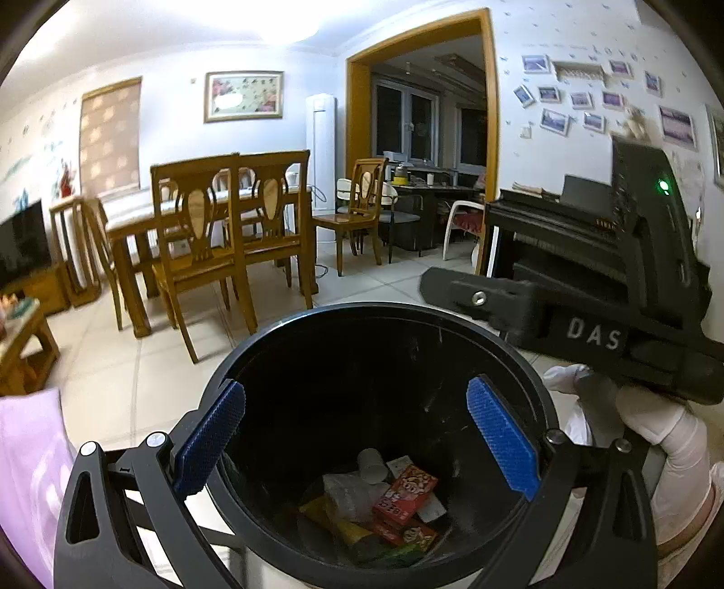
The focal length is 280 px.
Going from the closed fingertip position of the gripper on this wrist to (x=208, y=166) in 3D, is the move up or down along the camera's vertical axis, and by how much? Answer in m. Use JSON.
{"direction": "up", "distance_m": 0.660}

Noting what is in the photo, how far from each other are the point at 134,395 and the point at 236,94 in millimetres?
3272

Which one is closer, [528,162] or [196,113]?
[528,162]

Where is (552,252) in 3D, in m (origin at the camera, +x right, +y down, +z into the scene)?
(1.142, -0.296, 1.302)

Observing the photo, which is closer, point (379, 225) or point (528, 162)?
point (528, 162)

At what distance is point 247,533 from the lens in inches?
4.17

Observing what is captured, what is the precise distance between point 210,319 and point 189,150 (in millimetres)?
2200

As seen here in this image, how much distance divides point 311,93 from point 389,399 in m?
3.873

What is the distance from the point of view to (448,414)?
0.309 metres

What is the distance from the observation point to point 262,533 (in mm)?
107

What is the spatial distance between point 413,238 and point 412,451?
273.8cm

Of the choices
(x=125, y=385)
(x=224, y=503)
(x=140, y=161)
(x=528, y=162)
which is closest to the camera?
(x=224, y=503)

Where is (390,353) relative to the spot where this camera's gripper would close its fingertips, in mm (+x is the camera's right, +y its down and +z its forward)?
(42, 24, 193)

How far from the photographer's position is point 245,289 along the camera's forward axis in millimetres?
1505

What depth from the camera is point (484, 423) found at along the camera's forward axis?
9.6 cm

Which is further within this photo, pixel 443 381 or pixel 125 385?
pixel 125 385

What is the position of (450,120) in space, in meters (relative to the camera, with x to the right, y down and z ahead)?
(1.695, -3.250, 3.963)

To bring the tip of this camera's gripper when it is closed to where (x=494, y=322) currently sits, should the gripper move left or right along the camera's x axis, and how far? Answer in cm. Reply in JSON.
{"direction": "right", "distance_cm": 6.0}

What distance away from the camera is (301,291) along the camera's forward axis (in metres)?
2.090

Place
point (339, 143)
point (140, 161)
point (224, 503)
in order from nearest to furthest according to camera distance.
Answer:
point (224, 503), point (140, 161), point (339, 143)

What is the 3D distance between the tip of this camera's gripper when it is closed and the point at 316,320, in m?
0.172

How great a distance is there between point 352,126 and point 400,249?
174.3cm

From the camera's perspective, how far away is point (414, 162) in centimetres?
393.9

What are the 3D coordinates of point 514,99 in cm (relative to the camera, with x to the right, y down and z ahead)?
(113.0, -144.0, 133.1)

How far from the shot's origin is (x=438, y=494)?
0.310m

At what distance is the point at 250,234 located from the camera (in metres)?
1.517

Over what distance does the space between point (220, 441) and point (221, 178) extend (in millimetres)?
3373
